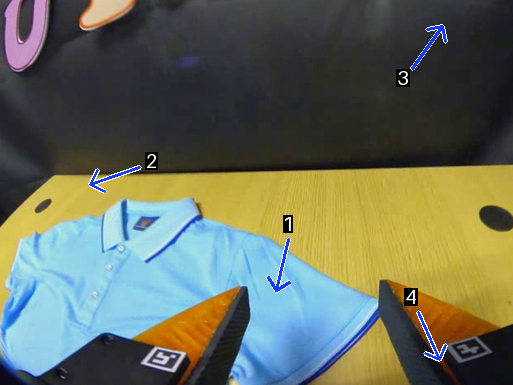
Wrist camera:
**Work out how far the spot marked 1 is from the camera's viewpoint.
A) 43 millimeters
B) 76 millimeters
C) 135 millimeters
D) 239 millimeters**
D) 239 millimeters

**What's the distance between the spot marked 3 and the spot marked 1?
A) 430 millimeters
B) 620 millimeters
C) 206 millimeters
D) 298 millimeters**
A) 430 millimeters

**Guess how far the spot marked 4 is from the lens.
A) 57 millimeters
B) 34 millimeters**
A) 57 millimeters

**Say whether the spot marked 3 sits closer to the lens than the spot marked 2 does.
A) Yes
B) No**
A) Yes

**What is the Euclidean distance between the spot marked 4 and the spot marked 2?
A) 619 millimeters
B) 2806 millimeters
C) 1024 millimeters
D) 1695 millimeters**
A) 619 millimeters

